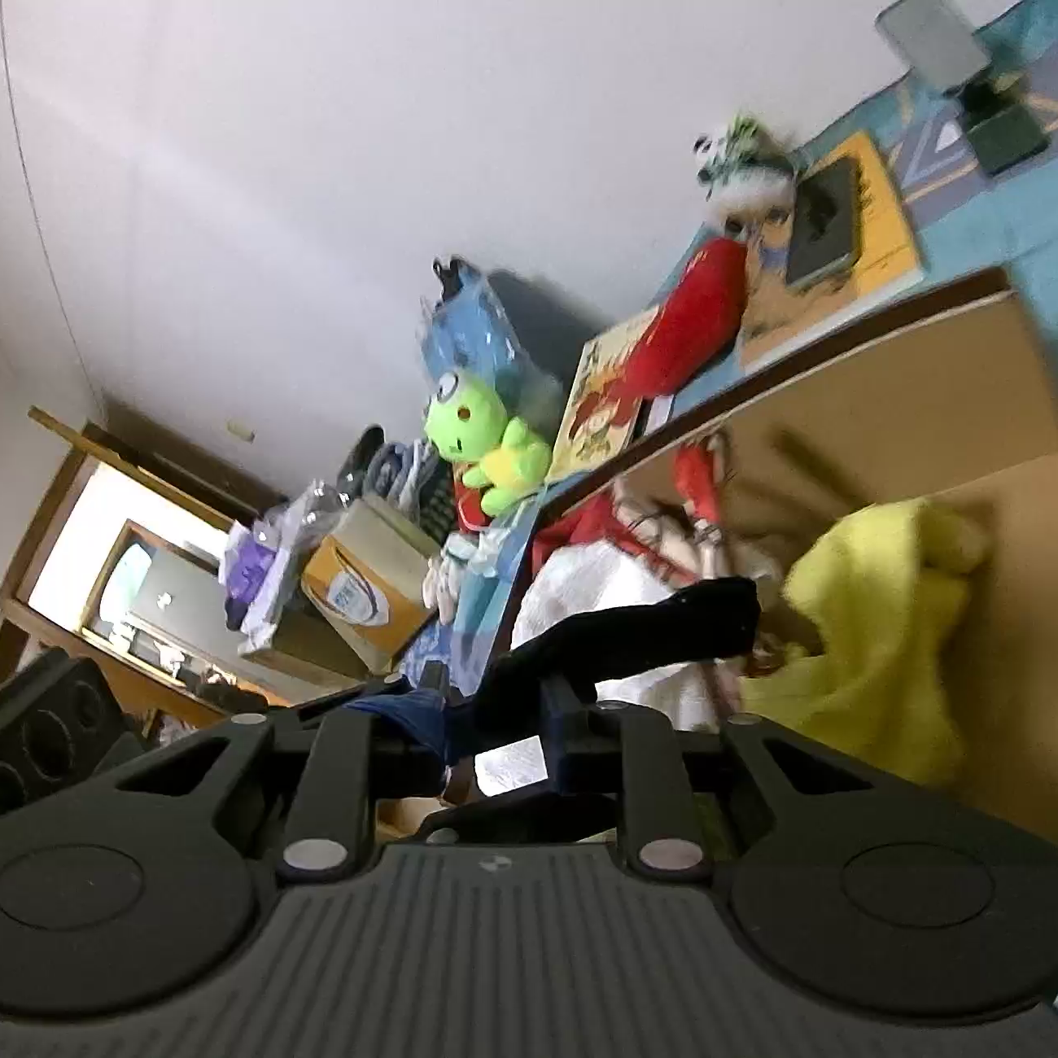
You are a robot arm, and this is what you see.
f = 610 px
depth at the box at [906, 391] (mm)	217
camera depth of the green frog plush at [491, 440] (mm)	718
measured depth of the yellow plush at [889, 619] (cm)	19.6
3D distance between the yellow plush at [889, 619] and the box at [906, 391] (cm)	10.1
